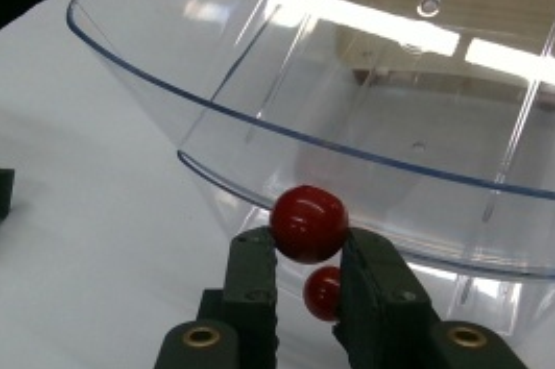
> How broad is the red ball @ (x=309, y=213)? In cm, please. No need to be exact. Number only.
2
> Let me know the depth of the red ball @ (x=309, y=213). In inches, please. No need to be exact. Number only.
4
